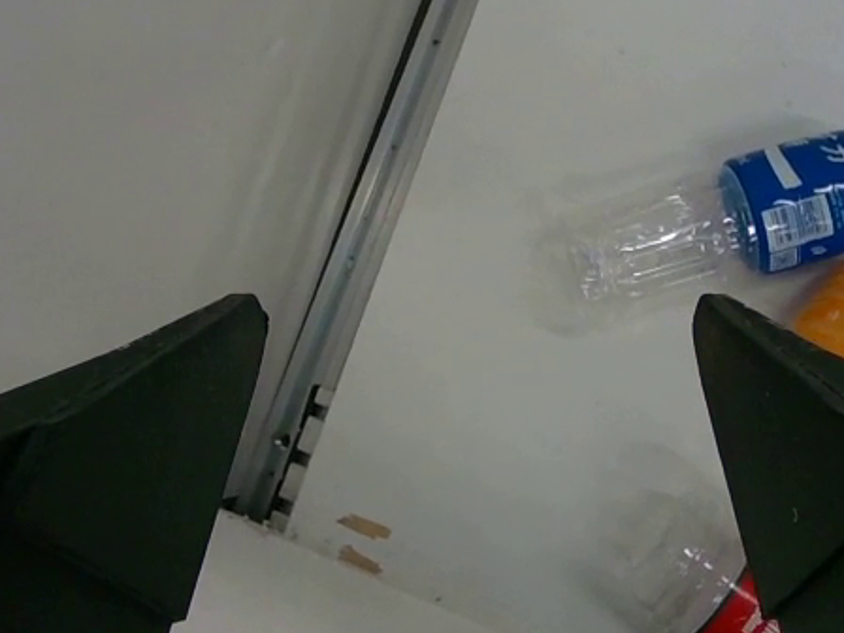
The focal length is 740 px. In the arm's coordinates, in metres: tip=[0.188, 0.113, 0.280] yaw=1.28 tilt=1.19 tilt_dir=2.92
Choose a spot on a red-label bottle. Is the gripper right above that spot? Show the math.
Red-label bottle: pixel (701, 616)
Spot straight below the gripper: (593, 400)
Gap right in the image ≈ 0.048 m
Gap up in the image ≈ -0.098 m
Image right, in the arm's axes = (cos(yaw), sin(yaw)) = (cos(1.28), sin(1.28)) = (0.287, 0.958)
Image up, in the arm's axes = (-sin(yaw), cos(yaw)) = (-0.958, 0.287)
Move = gap right × image right + gap up × image up = 0.048 × (0.287, 0.958) + (-0.098) × (-0.958, 0.287) = (0.108, 0.018) m
Target = tip + move = (0.188, 0.113) + (0.108, 0.018) = (0.296, 0.131) m
Distance to move = √(0.108² + 0.018²) = 0.109 m
Lined up (within 0.02 m)? 0.109 ≥ 0.02, so no
